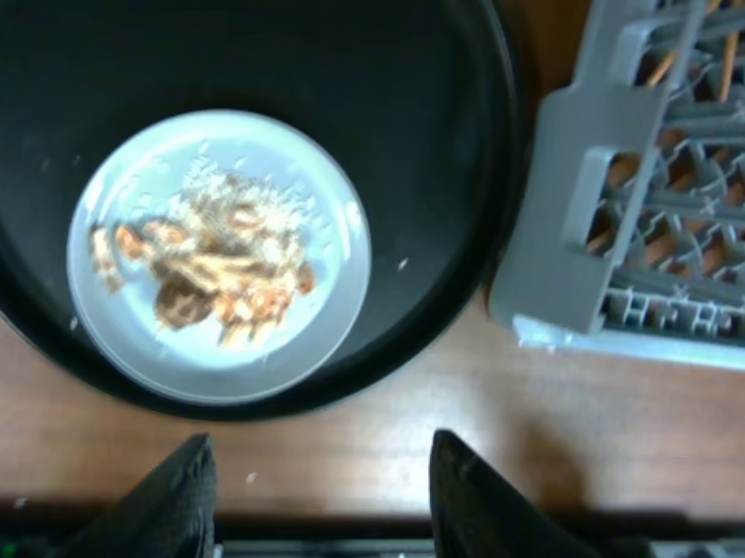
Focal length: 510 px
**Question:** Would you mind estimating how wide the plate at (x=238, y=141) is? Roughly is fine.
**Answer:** 190 mm.

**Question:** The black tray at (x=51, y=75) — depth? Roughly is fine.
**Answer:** 292 mm.

